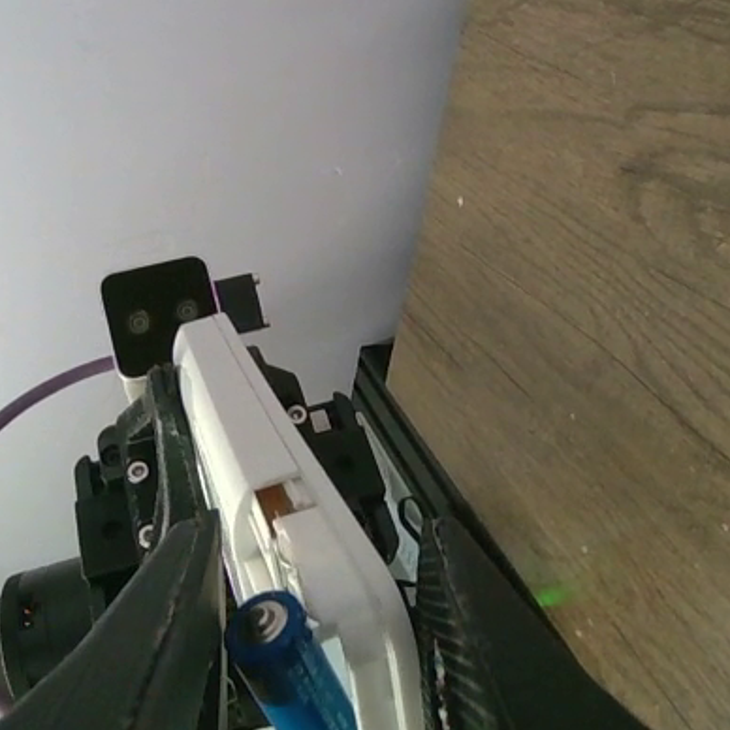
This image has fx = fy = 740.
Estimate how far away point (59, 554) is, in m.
0.766
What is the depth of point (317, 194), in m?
0.646
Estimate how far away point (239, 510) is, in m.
0.118
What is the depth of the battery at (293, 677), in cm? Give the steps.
Real size ≈ 1.0 cm
Edge pixels: (254, 697), (328, 660)
Size in pixels = √((328 − 254)² + (697 − 660)²) = 83 px
Depth = focal length × real size / size in pixels = 740 × 1.0 / 83 = 8.9 cm
